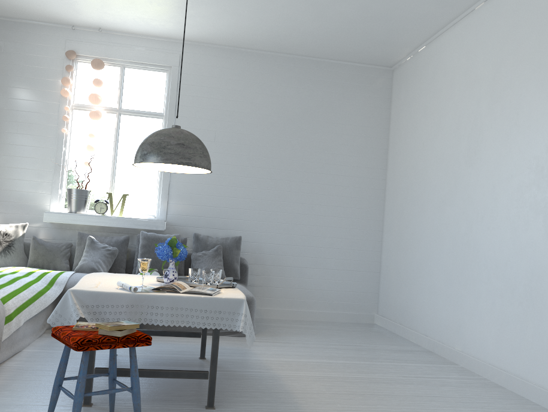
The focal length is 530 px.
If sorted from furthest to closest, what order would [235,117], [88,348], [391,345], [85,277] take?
[235,117], [391,345], [85,277], [88,348]

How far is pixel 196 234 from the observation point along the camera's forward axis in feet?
22.2

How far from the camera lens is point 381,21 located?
6141 mm

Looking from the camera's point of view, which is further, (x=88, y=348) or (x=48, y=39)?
(x=48, y=39)

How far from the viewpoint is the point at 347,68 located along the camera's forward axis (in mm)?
7630

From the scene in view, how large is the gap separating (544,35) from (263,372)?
11.9 feet

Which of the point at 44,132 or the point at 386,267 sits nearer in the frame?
the point at 44,132

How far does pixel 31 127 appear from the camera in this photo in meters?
6.86

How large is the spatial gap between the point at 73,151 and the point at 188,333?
3516 mm

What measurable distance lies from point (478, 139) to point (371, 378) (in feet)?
8.44

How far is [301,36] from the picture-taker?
677 cm

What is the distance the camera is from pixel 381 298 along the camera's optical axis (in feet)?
24.4

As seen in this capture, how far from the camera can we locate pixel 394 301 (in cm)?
698

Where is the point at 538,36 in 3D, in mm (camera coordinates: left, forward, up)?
(-2234, 4515, 1434)

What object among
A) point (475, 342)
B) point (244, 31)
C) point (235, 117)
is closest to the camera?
point (475, 342)

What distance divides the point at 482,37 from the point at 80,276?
4.93 m

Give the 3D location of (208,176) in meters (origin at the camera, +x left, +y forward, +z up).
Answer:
(0.89, 7.23, 0.40)

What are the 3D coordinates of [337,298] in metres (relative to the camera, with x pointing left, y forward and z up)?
(-0.89, 7.47, -1.31)

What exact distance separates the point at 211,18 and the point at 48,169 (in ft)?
9.32

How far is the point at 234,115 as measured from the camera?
7320 millimetres

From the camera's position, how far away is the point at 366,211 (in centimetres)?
760

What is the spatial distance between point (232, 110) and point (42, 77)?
8.24ft

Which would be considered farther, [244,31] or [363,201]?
[363,201]
